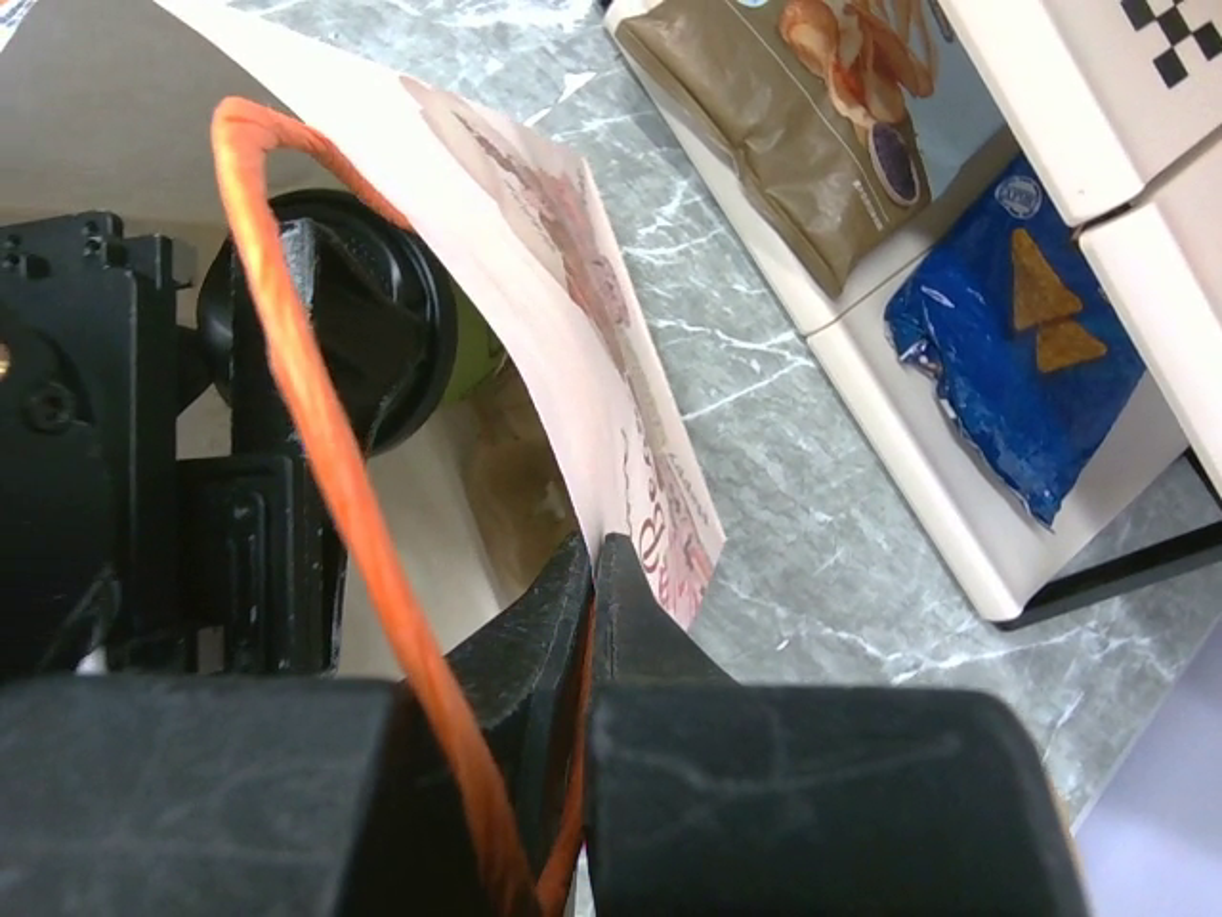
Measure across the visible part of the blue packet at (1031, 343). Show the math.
True size: about 16.3 cm
Edge pixels: (945, 237), (1105, 434)
Size in the image = sqrt((1105 - 945)^2 + (434 - 237)^2) = 254 px
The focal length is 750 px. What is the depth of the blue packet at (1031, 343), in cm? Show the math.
Distance = focal length * true size / size in the image = 750 * 16.3 / 254 = 48.1 cm
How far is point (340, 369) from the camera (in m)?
0.19
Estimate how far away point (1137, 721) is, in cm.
55.1
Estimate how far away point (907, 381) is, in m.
0.47
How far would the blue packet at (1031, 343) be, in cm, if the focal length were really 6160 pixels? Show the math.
Distance = focal length * true size / size in the image = 6160 * 16.3 / 254 = 395.3 cm
